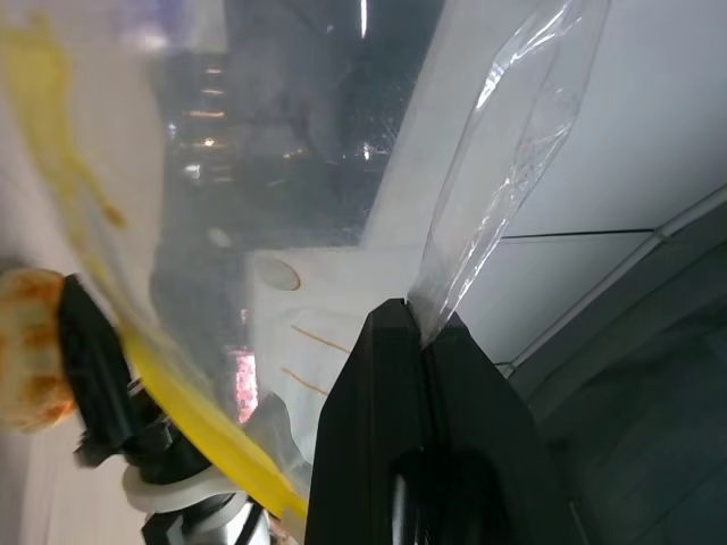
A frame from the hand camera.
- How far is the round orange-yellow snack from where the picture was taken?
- 9.0 inches.
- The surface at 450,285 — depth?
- 3.3 inches.
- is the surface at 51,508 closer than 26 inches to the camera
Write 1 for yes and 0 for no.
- 1
